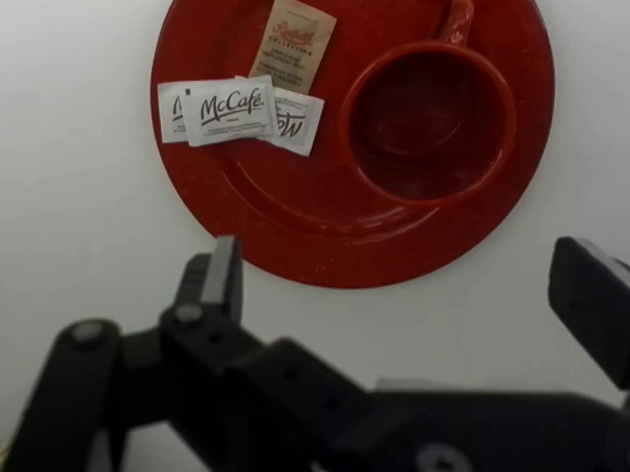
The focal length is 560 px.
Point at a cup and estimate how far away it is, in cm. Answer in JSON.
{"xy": [428, 106], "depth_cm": 37.4}
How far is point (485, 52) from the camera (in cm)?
35.1
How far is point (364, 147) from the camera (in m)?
0.368
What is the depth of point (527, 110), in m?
0.356
